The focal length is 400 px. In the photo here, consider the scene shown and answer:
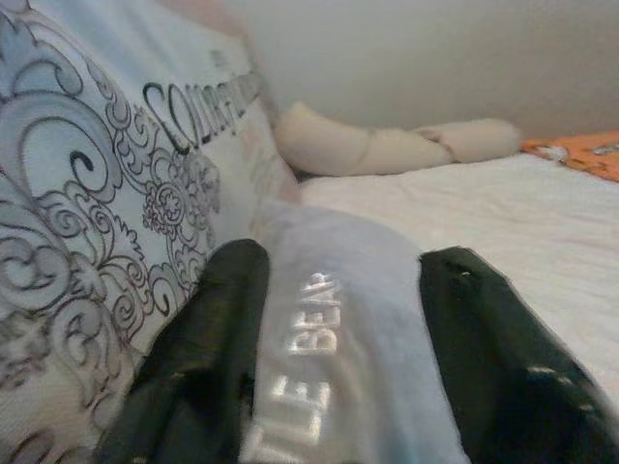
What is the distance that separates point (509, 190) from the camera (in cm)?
92.6

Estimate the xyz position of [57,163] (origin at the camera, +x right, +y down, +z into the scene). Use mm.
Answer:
(-102, -29, 161)

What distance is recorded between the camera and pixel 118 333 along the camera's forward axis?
16.0 centimetres

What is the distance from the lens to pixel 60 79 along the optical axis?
7.05 inches

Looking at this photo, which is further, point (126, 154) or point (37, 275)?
point (126, 154)

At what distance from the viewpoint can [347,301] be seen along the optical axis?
200mm

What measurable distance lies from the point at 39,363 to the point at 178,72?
0.31 meters

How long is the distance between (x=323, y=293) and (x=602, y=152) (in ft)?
4.02

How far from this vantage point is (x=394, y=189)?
1003mm

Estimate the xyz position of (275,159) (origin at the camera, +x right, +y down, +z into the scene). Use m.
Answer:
(-0.071, -0.159, 0.828)

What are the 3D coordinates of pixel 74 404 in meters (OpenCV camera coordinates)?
(-0.076, 0.055, 0.129)

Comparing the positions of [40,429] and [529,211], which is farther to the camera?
[529,211]

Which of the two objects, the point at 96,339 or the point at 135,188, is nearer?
the point at 96,339

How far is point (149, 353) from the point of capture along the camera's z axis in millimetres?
64

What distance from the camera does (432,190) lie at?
3.204ft

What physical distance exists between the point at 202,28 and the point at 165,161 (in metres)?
0.35

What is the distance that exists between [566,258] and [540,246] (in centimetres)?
5.2

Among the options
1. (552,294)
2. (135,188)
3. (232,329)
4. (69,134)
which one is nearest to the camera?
(232,329)

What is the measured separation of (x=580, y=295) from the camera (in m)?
0.54

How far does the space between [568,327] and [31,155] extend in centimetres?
55.5

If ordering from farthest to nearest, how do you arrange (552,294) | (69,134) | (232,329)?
(552,294) → (69,134) → (232,329)

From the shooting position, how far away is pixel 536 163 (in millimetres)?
1096

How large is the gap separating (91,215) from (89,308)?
0.04 metres
